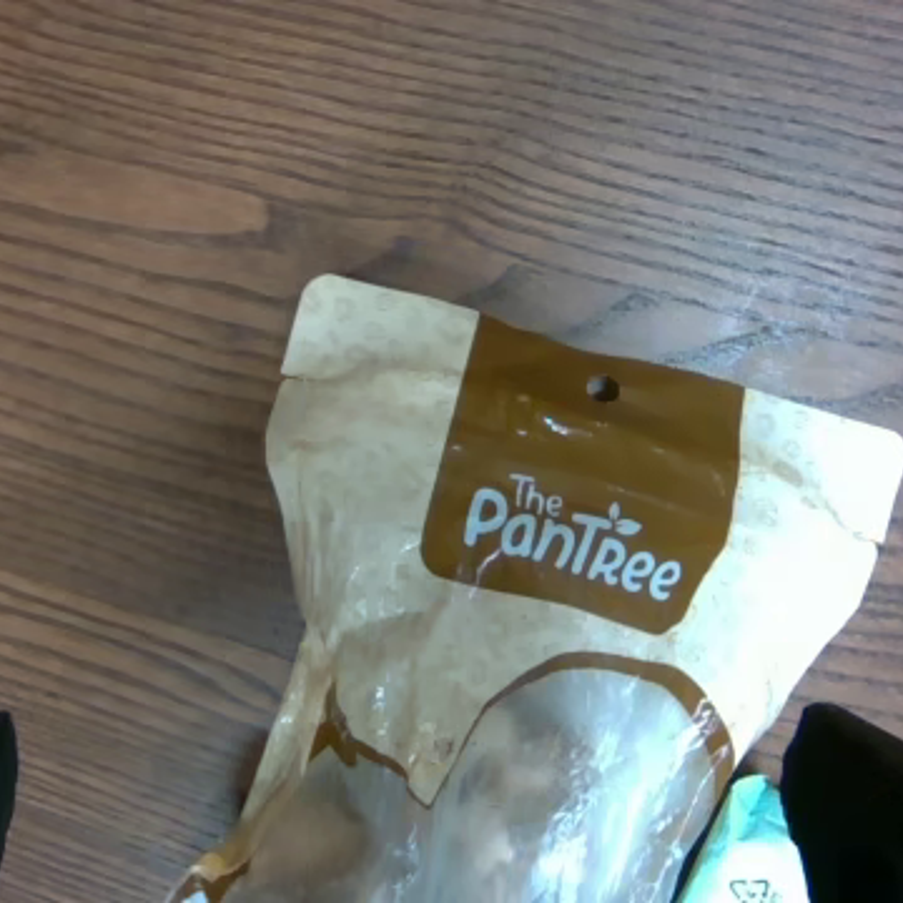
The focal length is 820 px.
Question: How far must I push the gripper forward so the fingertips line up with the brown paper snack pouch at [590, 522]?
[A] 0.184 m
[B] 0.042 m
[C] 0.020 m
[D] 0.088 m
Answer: [D] 0.088 m

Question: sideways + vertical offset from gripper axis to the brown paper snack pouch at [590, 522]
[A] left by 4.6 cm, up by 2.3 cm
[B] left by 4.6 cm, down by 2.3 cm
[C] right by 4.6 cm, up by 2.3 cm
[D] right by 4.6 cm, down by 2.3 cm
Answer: [D] right by 4.6 cm, down by 2.3 cm

